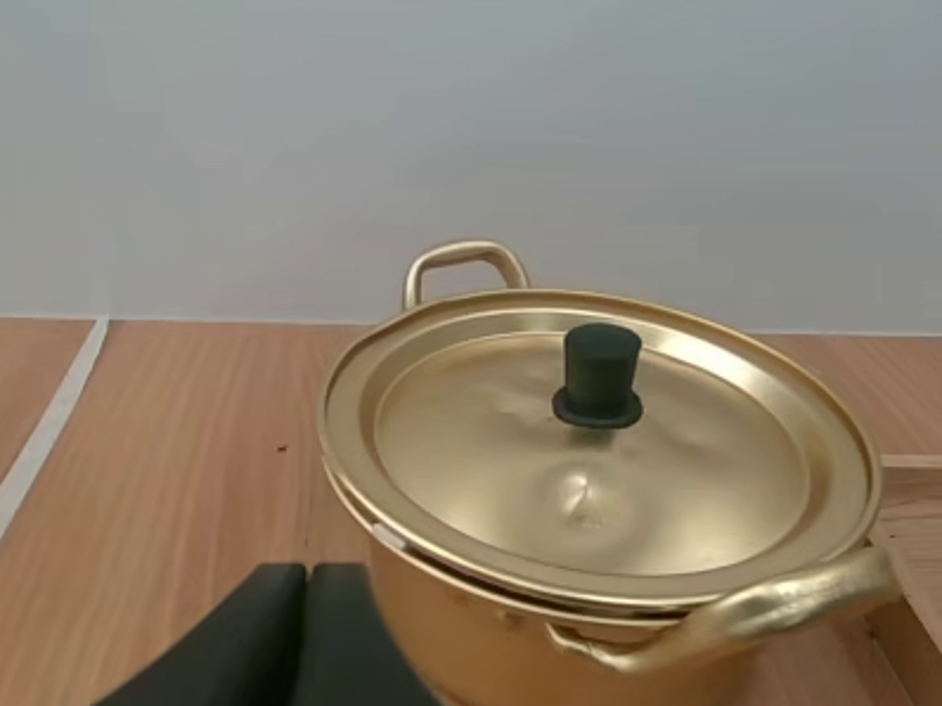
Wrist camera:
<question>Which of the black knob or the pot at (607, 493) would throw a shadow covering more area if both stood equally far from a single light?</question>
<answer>The pot</answer>
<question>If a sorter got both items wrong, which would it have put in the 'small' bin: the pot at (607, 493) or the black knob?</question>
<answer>The pot</answer>
